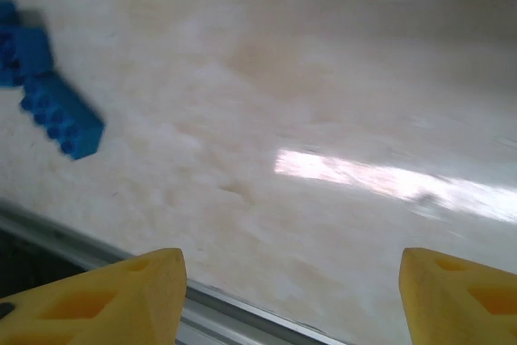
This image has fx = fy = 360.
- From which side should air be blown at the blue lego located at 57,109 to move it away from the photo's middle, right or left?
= right
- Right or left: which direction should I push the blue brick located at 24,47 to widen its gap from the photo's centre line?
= left
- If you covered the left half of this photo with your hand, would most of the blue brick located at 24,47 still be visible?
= no
